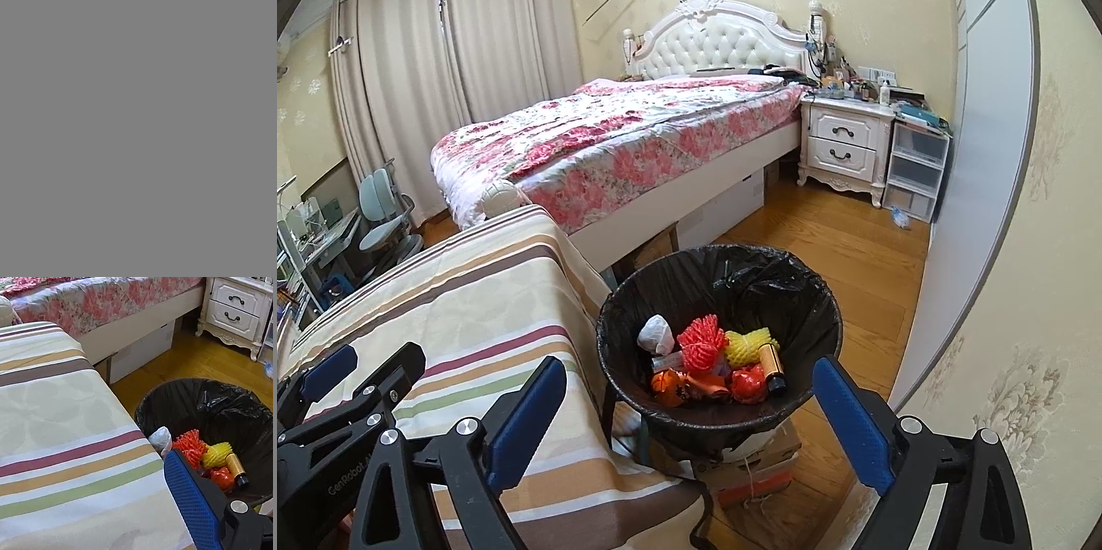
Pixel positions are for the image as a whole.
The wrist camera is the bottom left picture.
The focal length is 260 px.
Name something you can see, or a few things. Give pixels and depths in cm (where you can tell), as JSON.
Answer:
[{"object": "white two-drawer nightstand", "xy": [238, 307], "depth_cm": 161.6}, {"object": "red-orange foam net", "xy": [190, 442]}, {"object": "yellow foam net", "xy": [219, 457]}, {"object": "black plastic bag", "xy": [260, 426], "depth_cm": 43.7}, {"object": "white crumpled wad", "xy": [160, 437], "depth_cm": 41.4}, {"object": "black cap", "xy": [242, 481], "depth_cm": 39.6}]

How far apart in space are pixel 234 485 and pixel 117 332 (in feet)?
2.785

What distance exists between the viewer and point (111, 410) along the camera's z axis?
0.934 ft

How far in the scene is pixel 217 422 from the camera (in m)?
0.479

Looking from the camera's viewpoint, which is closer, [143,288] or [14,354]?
[14,354]

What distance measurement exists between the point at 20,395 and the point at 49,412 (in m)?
0.047

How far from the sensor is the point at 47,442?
0.235m

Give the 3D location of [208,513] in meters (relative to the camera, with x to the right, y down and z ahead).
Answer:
(0.027, 0.035, 0.082)

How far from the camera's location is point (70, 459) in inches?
8.89

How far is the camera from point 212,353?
175.2 cm

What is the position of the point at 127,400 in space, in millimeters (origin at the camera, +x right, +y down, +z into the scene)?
(-45, -64, 1272)

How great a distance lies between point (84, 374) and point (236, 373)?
1.486 metres

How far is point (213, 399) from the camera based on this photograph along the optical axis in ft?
1.572

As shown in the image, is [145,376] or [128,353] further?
[145,376]

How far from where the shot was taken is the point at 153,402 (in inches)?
16.90

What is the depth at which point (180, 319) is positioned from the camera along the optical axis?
1.825 meters

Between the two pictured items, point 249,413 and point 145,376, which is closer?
point 249,413

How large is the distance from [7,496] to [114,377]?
1.168m
